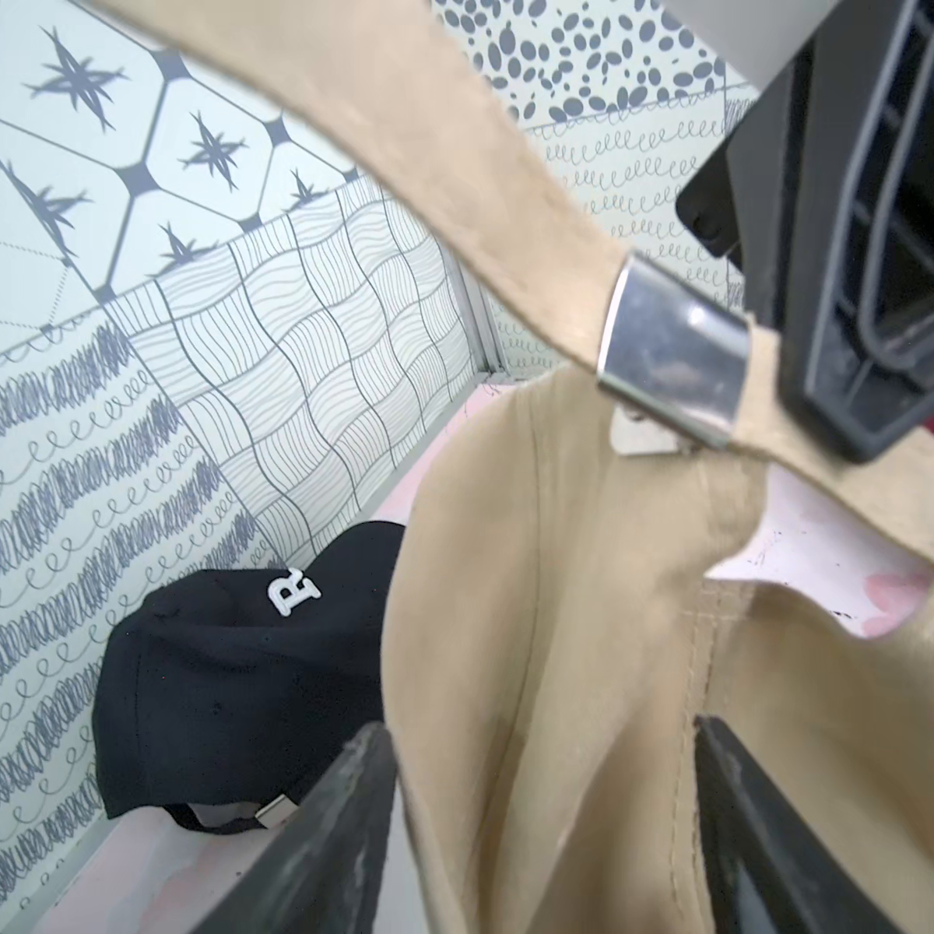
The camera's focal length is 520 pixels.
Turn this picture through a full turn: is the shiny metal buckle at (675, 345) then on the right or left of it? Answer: Right
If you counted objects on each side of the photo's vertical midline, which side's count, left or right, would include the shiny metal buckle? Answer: Right
